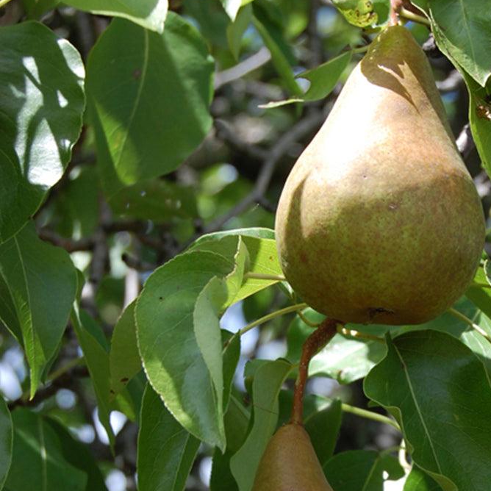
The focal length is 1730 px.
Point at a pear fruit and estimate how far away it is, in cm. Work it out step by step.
Pixel: (381, 197)
Edge pixels: (372, 321), (397, 26)
Span in pixels = √((397 − 372)² + (321 − 26)²) = 296 px
True span ≈ 9.2 cm
Distance from the camera = focal length × true span ÷ span in pixels = 1730 × 9.2 ÷ 296 = 53.8 cm
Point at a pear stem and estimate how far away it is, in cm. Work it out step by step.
Pixel: (304, 362)
Edge pixels: (289, 420), (326, 317)
Span in pixels = √((326 − 289)² + (420 − 317)²) = 109 px
True span ≈ 3.7 cm
Distance from the camera = focal length × true span ÷ span in pixels = 1730 × 3.7 ÷ 109 = 58.7 cm
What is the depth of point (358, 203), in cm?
52.5
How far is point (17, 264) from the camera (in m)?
0.625
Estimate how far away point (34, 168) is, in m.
0.591
